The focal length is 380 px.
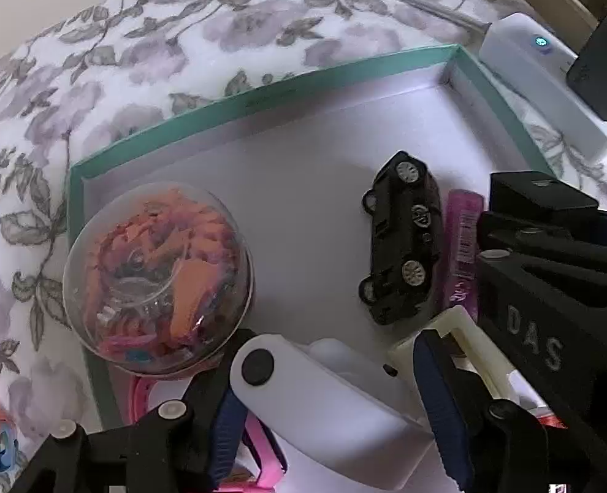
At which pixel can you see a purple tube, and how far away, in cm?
[460, 238], 15.9 cm

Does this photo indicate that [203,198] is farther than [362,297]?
No

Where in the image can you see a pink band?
[267, 465]

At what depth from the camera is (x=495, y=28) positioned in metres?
0.194

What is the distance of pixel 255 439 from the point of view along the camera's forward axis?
0.116 m

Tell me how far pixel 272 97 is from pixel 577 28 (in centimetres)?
32.6

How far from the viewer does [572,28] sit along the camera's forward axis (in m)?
0.261

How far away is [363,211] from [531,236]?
9.9cm

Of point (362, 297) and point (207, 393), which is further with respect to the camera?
point (362, 297)

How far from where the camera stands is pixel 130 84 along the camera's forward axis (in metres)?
0.225

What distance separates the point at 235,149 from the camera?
19.7cm

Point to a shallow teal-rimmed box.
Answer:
(268, 97)

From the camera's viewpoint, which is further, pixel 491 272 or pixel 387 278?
pixel 387 278

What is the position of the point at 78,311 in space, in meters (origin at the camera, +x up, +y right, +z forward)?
(-0.023, -0.081, 0.117)

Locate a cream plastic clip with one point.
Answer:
(457, 342)

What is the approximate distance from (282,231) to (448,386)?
0.114 metres

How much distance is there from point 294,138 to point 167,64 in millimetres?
119

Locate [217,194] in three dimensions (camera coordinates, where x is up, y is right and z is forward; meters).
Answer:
(0.026, -0.044, 0.188)

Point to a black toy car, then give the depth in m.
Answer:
(403, 238), 0.143 m

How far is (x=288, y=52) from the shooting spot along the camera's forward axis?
22.5 cm

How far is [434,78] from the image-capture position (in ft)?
0.667

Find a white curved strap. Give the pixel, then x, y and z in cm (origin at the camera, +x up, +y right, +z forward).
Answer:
(335, 409), at (-3.6, 0.6, 7.8)

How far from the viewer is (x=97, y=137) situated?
21.2 centimetres
